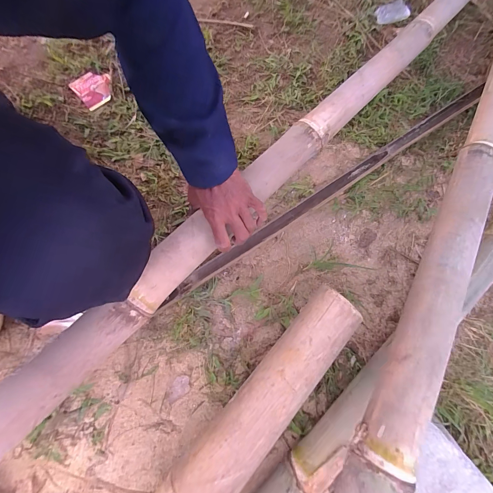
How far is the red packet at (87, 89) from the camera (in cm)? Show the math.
Opposite edges: (77, 96), (110, 75)
Real span ≈ 9.2 cm
Span in pixels = √((110 − 77)² + (96 − 75)²) = 39 px
Focal length ≈ 290 px
Depth = focal length × real span / span in pixels = 290 × 9.2 / 39 = 68.4 cm
